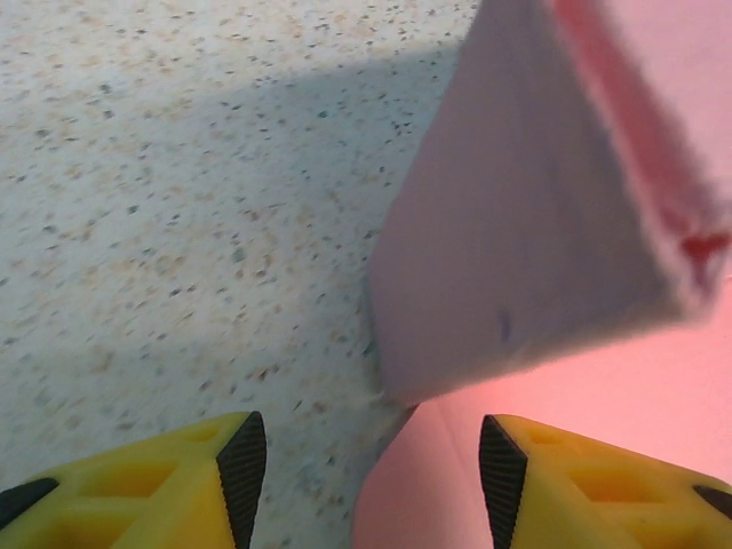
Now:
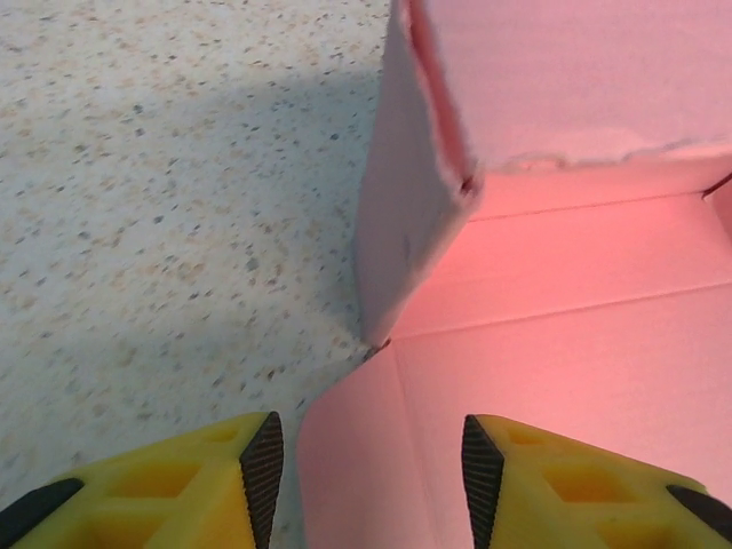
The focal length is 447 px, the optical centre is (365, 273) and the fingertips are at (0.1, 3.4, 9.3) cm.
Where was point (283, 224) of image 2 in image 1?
[271, 210]
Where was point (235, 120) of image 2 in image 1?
[213, 99]
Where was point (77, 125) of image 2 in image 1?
[37, 107]
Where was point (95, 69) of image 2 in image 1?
[55, 45]
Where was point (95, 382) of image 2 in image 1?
[68, 391]
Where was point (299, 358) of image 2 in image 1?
[294, 356]
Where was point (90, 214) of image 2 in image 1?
[57, 205]
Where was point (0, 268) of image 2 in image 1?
out of view
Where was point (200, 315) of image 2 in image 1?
[183, 313]
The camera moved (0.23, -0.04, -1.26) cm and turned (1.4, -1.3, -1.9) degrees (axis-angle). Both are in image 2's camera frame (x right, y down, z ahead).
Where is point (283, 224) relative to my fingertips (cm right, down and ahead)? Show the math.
In image 1: (271, 210)
Lens distortion: small
With the camera's turn undone = (271, 210) rotated by (-1.4, 1.3, 1.9) degrees = (284, 218)
Shift in y = 218 - 224 = -6 px, too small to triangulate
Depth ≈ 16.3 cm
Right of the camera = (x - centre x) · depth / focal length = (283 - 365) · 16.3 / 447 = -3.0 cm
Down from the camera = (y - centre y) · depth / focal length = (224 - 273) · 16.3 / 447 = -1.8 cm
From the fingertips = (right, down, depth) - fingertips = (-3.0, -1.8, 16.3) - (0.1, 3.4, 9.3) = (-3.1, -5.2, 7.0) cm
Would closing now pinch that exact spot? no
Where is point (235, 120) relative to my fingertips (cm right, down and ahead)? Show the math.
In image 1: (213, 99)
Lens distortion: small
With the camera's turn undone = (213, 99) rotated by (-1.4, 1.3, 1.9) degrees = (231, 108)
Shift in y = 108 - 120 = -12 px
Pixels from centre = 108 - 273 = -165 px
Depth = (focal length · move down - pixels from centre · move ahead) / shift = (447 · (-0.04) - (-165) · (-1.26)) / (-12) = (-17.88 - 207.9) / (-12) = -225.78 / (-12) = 18.8 cm
Right of the camera = (x - centre x) · depth / focal length = (235 - 365) · 18.8 / 447 = -5.5 cm
Down from the camera = (y - centre y) · depth / focal length = (120 - 273) · 18.8 / 447 = -6.4 cm
From the fingertips = (right, down, depth) - fingertips = (-5.5, -6.4, 18.8) - (0.1, 3.4, 9.3) = (-5.6, -9.8, 9.5) cm
Would closing now pinch that exact spot? no
